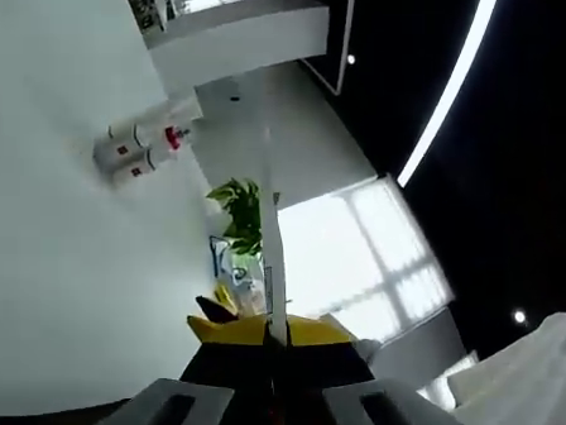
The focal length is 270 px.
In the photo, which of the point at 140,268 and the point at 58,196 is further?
the point at 140,268

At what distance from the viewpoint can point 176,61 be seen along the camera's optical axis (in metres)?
2.301

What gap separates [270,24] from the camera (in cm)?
231.6

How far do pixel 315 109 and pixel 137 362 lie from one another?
3.537 metres

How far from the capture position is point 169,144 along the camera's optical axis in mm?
407

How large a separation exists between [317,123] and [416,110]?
1.288 meters

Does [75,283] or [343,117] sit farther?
[343,117]

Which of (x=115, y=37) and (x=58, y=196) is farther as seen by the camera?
(x=115, y=37)

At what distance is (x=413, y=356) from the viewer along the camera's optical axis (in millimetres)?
2282

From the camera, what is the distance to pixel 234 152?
120.29 inches

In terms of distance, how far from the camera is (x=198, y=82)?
266.2 cm

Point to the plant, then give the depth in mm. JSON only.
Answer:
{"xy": [241, 206], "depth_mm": 1218}

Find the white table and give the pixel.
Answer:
[10,225]

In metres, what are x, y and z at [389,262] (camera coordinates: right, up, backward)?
(1.141, -0.547, -2.674)

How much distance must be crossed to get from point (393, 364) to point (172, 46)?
3935mm

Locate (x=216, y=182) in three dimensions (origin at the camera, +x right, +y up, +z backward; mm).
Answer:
(-738, 325, -2900)

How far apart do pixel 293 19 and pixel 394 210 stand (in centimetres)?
243.2

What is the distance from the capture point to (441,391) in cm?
210.4

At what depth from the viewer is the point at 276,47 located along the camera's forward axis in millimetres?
2598
